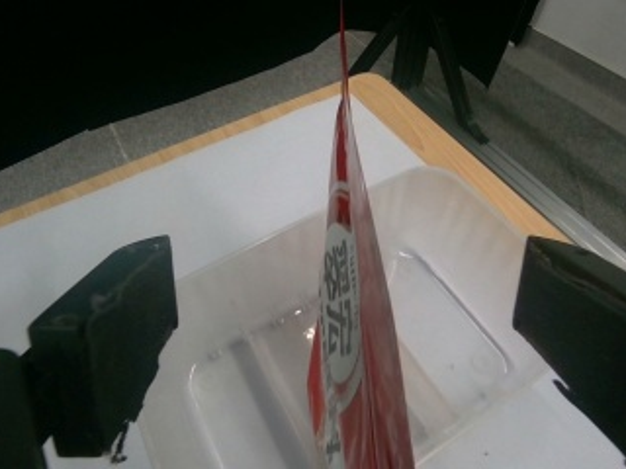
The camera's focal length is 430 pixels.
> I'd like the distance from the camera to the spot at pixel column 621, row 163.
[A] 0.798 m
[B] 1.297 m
[B]
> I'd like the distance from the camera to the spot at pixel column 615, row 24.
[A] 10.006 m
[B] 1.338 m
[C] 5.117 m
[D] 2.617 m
[B]
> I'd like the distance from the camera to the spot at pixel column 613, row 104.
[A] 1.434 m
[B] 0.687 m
[A]
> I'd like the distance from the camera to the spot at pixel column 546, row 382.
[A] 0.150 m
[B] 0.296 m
[B]
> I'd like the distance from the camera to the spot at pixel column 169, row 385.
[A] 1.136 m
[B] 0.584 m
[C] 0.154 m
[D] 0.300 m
[D]
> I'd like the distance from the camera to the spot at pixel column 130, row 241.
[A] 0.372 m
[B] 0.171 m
[A]
